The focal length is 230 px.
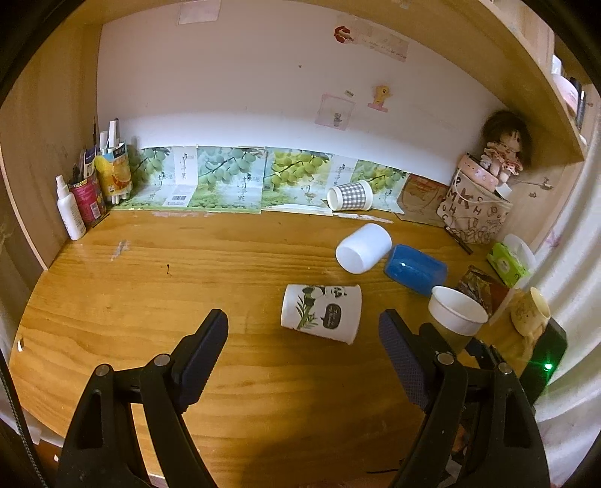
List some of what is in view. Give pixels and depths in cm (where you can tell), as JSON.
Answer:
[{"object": "grey checked cup", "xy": [350, 194], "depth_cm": 46.7}, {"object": "panda-print cup", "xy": [322, 313], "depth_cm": 23.7}, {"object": "doll", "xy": [503, 146]}, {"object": "cream mug", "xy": [532, 311]}, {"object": "white cup", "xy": [362, 249], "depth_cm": 34.0}, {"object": "blue cup", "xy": [415, 268], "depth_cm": 33.3}]

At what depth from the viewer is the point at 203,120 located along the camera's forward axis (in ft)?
1.264

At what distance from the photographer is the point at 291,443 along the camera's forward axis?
17.2 centimetres

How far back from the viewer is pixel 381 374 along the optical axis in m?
0.245

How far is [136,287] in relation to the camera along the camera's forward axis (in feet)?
0.870

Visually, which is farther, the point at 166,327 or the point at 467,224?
the point at 467,224

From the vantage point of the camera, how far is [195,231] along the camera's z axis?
37.3 cm

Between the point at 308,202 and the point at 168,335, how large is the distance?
383 mm

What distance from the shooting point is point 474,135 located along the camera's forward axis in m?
0.449

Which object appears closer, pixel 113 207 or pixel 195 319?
pixel 195 319

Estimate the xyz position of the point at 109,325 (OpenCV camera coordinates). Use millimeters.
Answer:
(-249, 97, 212)

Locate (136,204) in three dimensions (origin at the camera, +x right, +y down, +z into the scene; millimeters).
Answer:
(-350, -99, 393)

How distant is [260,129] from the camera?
16.58 inches

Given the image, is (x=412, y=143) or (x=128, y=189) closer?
(x=128, y=189)

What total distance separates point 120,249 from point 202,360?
1.148 feet

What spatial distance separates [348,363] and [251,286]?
0.165 m

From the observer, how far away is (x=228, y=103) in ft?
1.219

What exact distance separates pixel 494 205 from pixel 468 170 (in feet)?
0.386
